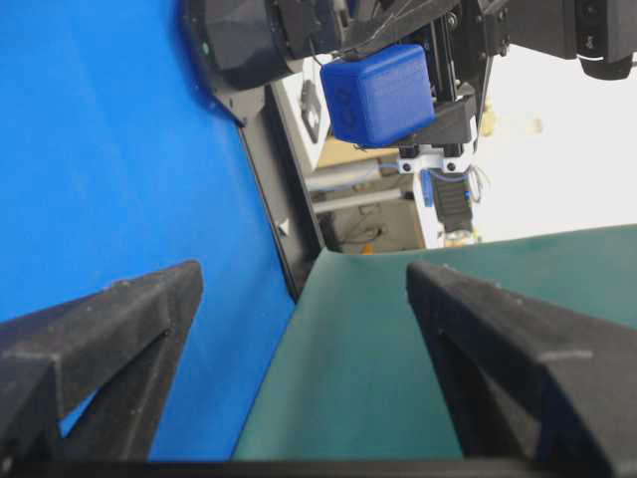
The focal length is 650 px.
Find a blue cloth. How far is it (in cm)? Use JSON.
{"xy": [126, 181], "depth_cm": 55.1}
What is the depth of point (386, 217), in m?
3.489
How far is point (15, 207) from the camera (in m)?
0.426
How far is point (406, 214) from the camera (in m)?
3.406
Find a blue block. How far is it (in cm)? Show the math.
Position in the image: (376, 95)
Opposite edges: (328, 110), (429, 86)
Span in the image = sqrt((429 - 328)^2 + (110 - 86)^2) = 104 px
Real span: about 5.1 cm
Depth = focal length * real span / span in the image = 650 * 5.1 / 104 = 31.9 cm
